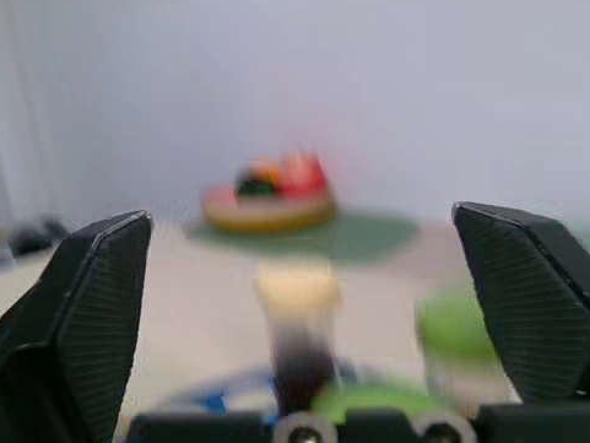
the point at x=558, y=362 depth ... 7.0 centimeters
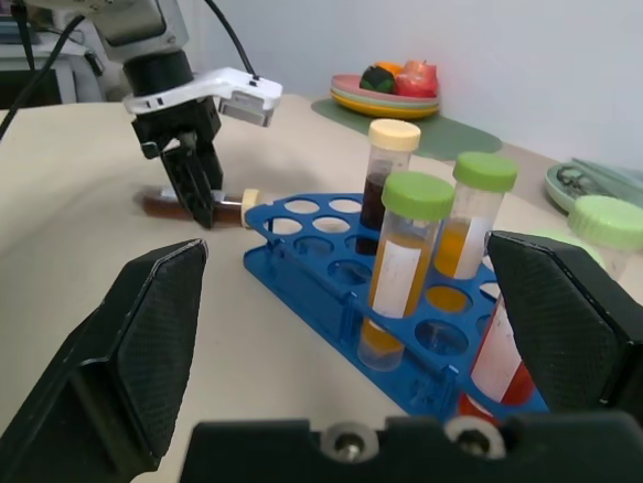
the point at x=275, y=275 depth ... 32.0 centimeters
